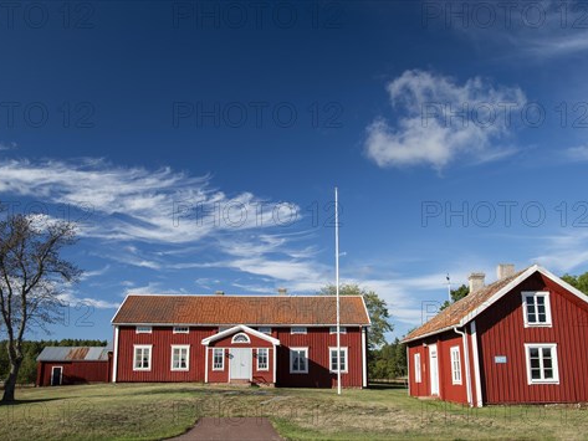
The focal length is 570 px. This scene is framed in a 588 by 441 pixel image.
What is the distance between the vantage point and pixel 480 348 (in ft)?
76.5

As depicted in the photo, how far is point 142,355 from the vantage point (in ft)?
135

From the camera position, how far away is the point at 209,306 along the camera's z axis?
44.3 metres

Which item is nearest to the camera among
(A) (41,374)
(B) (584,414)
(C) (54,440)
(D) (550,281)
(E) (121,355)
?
(C) (54,440)

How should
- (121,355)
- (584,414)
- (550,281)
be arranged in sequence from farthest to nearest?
(121,355)
(550,281)
(584,414)

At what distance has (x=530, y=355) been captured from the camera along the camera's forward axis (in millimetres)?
23442

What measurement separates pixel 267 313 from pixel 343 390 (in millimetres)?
9215

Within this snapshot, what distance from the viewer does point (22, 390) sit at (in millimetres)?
41300

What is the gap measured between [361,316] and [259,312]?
7692 mm

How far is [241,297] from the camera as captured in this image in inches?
1823

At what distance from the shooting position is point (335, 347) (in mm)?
41370

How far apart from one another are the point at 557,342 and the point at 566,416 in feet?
15.1

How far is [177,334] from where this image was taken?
136 feet

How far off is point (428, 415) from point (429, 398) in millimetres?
9314

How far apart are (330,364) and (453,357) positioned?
53.8ft

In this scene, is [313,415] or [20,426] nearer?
[20,426]

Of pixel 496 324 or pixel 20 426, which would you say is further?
pixel 496 324

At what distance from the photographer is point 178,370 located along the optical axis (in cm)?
4079

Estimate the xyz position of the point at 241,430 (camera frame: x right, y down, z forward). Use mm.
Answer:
(-1520, 6116, 16594)

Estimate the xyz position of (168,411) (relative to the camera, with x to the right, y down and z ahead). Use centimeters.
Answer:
(-451, 688, 2047)

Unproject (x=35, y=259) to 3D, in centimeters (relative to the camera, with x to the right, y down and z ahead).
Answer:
(-1333, 199, 2942)

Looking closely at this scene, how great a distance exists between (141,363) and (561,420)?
3000 centimetres

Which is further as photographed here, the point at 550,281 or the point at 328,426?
the point at 550,281
